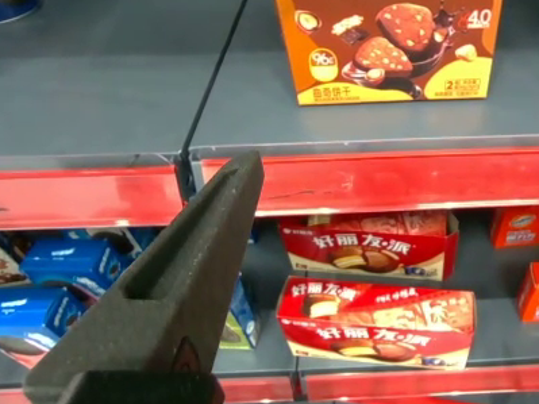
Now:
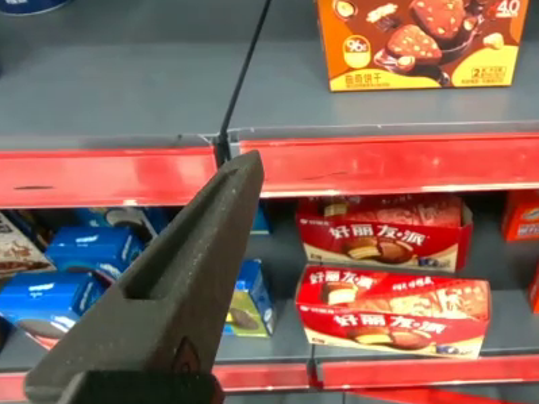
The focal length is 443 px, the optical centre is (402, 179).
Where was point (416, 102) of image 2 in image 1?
[388, 115]
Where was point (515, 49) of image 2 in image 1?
[489, 60]
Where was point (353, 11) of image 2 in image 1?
[317, 23]
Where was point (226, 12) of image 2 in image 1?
[195, 22]
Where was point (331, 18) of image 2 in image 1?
[294, 31]
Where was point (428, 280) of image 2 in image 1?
[413, 291]
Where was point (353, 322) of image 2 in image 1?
[336, 335]
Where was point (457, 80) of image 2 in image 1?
[430, 93]
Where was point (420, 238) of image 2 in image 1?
[406, 247]
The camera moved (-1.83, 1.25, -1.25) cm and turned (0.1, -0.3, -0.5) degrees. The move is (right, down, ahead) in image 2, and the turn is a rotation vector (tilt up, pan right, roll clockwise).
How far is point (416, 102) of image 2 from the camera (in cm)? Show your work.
In image 1: (388, 115)
Lens distortion: small
With the camera's turn undone = (388, 115) rotated by (-0.1, 0.3, 0.5) degrees = (391, 116)
Disparity in x = 391 − 416 = -25 px
Pixels from centre = 391 − 402 = -11 px
Depth = (focal length × move right − pixels from centre × move ahead) ÷ disparity = (443 × (-1.83) − (-11) × (-1.25)) ÷ (-25) = (-810.69 − 13.75) ÷ (-25) = -824.44 ÷ (-25) = 33.0 cm
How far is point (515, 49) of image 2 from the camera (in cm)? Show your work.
In image 1: (489, 60)
Lens distortion: small
With the camera's turn undone = (489, 60) rotated by (-0.1, 0.3, 0.5) degrees = (492, 61)
Disparity in x = 492 − 515 = -23 px
Pixels from centre = 492 − 402 = 90 px
Depth = (focal length × move right − pixels from centre × move ahead) ÷ disparity = (443 × (-1.83) − 90 × (-1.25)) ÷ (-23) = (-810.69 − (-112.5)) ÷ (-23) = -698.19 ÷ (-23) = 30.4 cm
